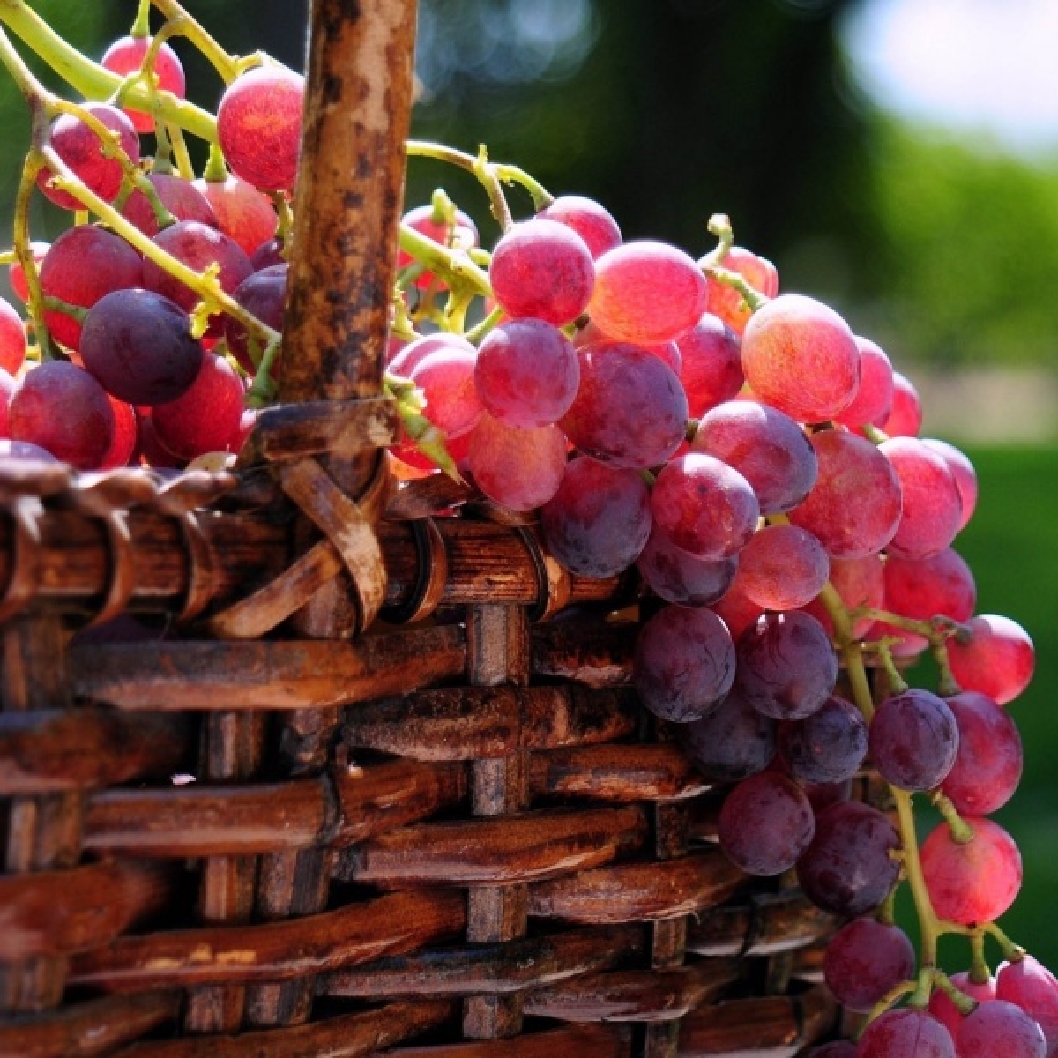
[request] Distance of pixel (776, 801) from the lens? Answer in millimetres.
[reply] 439 millimetres
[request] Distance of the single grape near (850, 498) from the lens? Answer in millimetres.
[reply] 443 millimetres
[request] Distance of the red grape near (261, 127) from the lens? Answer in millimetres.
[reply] 444 millimetres
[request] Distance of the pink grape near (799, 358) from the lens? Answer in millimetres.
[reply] 435 millimetres
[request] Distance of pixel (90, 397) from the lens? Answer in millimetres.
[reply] 416 millimetres
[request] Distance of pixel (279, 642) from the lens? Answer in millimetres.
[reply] 388 millimetres
